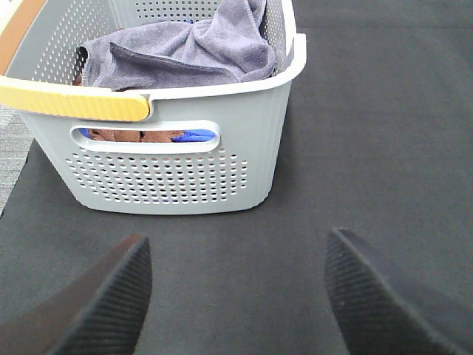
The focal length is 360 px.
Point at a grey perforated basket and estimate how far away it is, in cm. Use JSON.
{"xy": [178, 170], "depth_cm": 33.9}
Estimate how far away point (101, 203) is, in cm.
40.3
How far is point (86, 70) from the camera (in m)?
0.45
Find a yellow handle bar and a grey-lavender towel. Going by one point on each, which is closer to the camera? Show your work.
Yellow handle bar: pixel (75, 103), depth ~ 26.7 cm
Grey-lavender towel: pixel (185, 48), depth ~ 50.3 cm
Comparison: 26.7 < 50.3
Closer: yellow handle bar
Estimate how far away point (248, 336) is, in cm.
33.7
